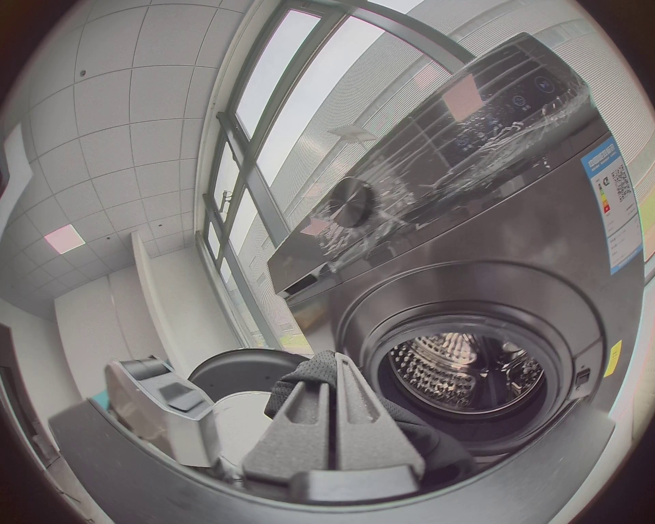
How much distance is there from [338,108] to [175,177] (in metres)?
2.464

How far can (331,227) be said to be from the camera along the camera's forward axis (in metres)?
0.240

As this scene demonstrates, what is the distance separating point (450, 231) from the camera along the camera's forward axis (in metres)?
0.146

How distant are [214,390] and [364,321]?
339 millimetres

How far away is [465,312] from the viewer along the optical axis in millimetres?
163

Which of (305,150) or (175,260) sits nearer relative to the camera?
(305,150)

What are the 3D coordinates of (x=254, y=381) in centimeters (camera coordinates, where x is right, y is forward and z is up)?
(-14.4, 28.9, -23.2)

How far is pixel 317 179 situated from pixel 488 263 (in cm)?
110.0

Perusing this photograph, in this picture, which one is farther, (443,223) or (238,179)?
(238,179)

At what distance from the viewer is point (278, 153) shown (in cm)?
125.5

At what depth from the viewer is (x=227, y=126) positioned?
1.454m

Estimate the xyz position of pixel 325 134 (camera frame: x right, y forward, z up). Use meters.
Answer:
(-0.016, 0.925, 0.761)

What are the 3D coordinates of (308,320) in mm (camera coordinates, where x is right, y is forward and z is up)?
(-43, 362, -124)

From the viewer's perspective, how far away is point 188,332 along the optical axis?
2661mm

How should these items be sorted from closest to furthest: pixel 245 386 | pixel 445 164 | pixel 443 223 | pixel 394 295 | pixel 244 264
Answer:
pixel 445 164 → pixel 443 223 → pixel 394 295 → pixel 245 386 → pixel 244 264

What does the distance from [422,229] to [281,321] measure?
2124mm

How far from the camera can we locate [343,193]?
202 millimetres

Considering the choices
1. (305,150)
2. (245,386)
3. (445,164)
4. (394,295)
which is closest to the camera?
(445,164)

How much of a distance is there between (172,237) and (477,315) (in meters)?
4.279

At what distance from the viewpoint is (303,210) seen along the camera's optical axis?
124.1cm

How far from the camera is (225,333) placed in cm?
301.9

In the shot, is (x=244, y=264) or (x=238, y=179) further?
(x=244, y=264)

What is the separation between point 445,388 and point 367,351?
0.964ft
